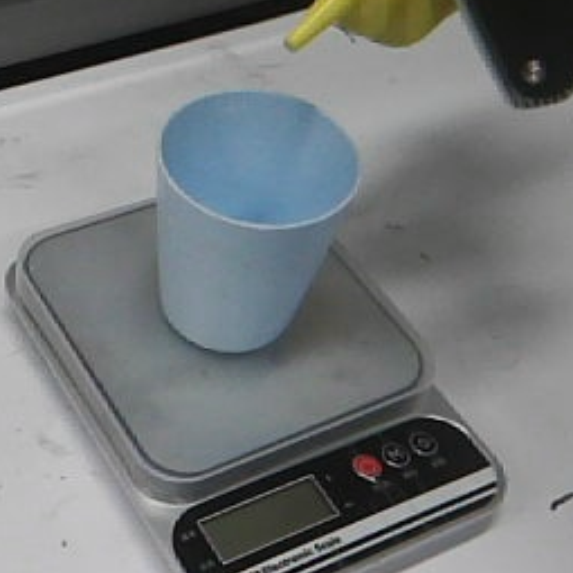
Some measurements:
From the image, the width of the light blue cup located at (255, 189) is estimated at 68 millimetres.
